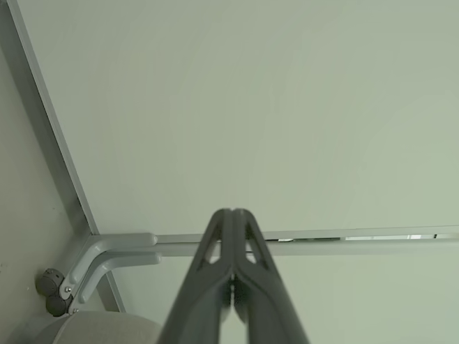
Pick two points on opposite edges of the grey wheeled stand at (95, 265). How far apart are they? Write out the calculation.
True span: about 29.0 cm
Opposite edges: (43, 295), (151, 234)
Apparent span = sqrt((151 - 43)^2 + (295 - 234)^2) = 124 px
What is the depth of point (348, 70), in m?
0.651
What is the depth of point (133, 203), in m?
0.863
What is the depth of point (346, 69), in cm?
65.0
